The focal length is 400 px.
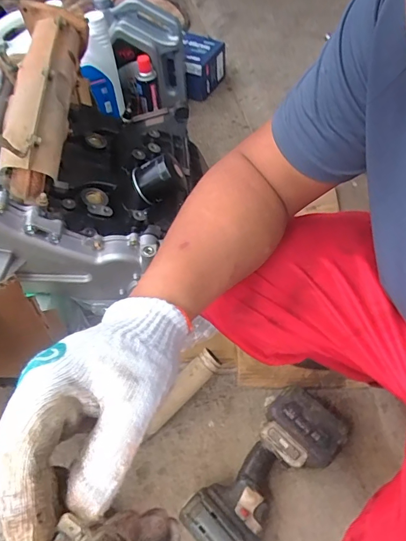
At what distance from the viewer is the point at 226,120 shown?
1215 millimetres

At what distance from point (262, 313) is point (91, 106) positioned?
618mm

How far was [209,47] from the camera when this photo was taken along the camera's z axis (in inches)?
48.63

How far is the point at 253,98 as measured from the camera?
4.003 ft

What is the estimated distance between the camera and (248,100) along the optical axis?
1226mm

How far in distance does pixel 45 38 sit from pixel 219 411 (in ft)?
2.324

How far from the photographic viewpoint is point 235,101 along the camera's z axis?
125.4 cm

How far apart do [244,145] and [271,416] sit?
1.512 feet

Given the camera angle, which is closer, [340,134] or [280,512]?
[340,134]

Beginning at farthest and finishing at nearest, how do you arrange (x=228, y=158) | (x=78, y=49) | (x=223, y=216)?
1. (x=78, y=49)
2. (x=228, y=158)
3. (x=223, y=216)

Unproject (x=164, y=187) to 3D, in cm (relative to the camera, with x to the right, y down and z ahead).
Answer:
(-6.4, -13.8, 67.3)

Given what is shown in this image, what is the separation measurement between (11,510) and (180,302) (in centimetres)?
16.4

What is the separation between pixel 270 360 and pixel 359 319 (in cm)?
11.2

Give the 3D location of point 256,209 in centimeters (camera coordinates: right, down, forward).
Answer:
(4.8, -5.5, 36.4)

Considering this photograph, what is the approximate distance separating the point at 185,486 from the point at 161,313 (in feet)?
1.648

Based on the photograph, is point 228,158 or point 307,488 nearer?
point 228,158

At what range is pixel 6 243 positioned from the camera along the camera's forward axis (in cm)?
58.7

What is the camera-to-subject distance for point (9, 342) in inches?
23.32

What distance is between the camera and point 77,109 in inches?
31.24

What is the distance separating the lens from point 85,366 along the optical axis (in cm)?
22.5

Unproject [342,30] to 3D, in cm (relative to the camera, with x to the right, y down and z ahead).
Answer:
(10.3, -17.8, 29.8)

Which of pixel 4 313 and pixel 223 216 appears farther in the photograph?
pixel 4 313

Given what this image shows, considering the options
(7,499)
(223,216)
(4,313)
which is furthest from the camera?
(4,313)
